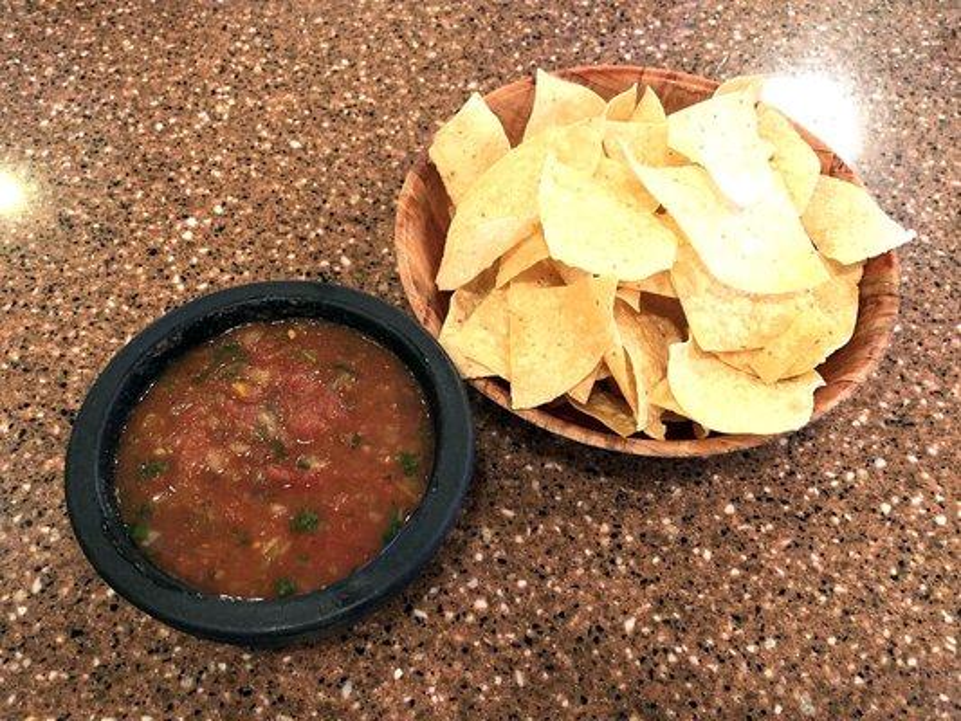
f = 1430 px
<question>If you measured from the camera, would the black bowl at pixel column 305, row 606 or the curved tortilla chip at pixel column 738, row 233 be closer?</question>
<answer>The black bowl.</answer>
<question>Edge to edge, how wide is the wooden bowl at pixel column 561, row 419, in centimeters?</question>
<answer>Around 19.3cm.</answer>
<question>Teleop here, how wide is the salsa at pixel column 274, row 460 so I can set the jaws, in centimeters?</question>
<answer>Around 10.8cm.</answer>
